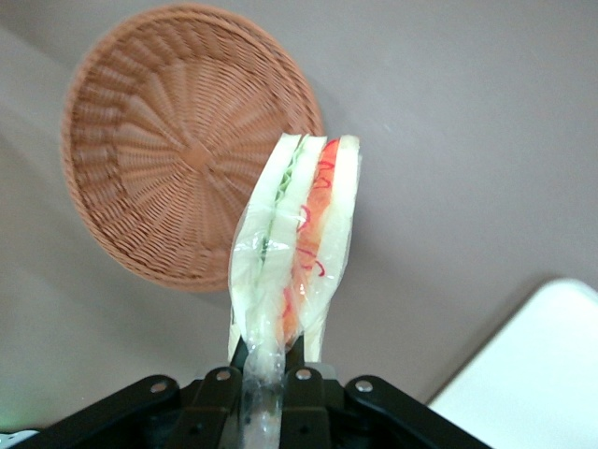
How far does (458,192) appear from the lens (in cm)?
39.6

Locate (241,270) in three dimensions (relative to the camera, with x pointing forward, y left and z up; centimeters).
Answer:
(15.2, 2.5, -1.7)

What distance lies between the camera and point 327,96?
0.396 metres

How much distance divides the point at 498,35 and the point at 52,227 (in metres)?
0.577

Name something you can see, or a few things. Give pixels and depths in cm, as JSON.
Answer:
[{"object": "sandwich", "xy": [296, 246], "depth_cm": 16.0}, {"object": "empty basket", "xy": [177, 149], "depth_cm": 42.3}]

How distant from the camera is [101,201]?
16.58 inches

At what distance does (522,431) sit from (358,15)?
20.20 inches

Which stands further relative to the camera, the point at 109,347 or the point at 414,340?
the point at 109,347

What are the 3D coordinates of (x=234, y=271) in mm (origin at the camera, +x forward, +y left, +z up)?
(153, 28, -18)

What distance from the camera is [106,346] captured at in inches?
19.84

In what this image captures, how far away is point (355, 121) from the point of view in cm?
39.7

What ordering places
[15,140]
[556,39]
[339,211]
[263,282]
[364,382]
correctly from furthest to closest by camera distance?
[15,140] → [556,39] → [339,211] → [263,282] → [364,382]

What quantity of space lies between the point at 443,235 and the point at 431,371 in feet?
0.558

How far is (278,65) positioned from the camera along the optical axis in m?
0.343

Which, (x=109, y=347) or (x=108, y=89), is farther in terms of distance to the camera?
(x=109, y=347)

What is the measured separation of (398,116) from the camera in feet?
1.280

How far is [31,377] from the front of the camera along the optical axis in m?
0.534

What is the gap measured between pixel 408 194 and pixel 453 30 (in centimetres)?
17.1
